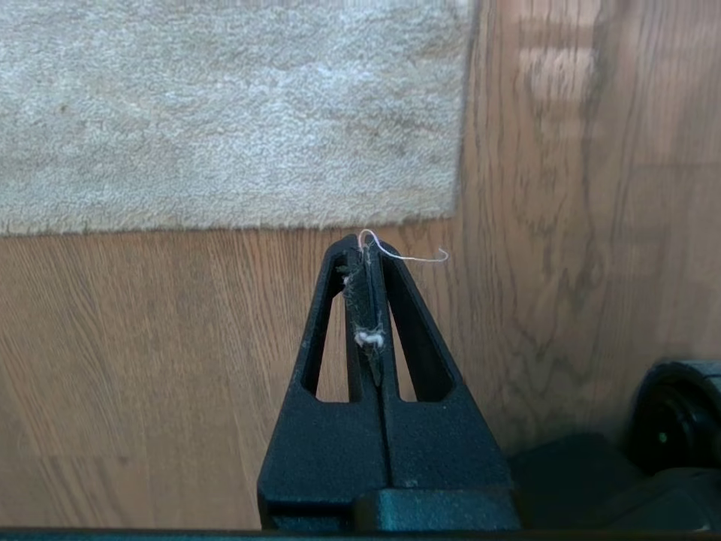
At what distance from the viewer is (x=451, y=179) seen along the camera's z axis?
1.427ft

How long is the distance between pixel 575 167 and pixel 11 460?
0.705 meters

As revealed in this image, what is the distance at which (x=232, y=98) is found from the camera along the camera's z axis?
40.1 cm

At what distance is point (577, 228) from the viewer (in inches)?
18.45

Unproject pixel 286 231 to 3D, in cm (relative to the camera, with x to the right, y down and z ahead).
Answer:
(-7.0, -3.6, 45.9)

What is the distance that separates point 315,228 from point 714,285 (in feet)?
1.263

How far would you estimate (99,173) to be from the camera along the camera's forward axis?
1.382 ft

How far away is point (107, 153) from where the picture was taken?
415 mm

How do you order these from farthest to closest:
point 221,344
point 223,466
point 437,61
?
point 223,466 → point 221,344 → point 437,61

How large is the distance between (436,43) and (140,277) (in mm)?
342

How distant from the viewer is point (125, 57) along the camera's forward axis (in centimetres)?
38.7

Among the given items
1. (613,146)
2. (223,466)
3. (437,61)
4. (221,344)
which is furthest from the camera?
(223,466)

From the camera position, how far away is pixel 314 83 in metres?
0.392

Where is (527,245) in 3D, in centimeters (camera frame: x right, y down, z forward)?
(15.6, -2.3, 47.4)

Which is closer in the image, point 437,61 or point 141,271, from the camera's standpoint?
point 437,61

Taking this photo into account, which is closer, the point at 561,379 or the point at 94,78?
the point at 94,78

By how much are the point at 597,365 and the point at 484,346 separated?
12.1 centimetres

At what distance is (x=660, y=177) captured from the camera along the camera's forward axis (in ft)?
1.484

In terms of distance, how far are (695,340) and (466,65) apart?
0.362m

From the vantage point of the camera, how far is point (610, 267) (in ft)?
1.589

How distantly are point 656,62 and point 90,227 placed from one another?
1.669 feet

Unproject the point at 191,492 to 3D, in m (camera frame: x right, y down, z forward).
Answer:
(-0.207, 0.271, 0.577)

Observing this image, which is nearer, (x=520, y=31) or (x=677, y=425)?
(x=520, y=31)
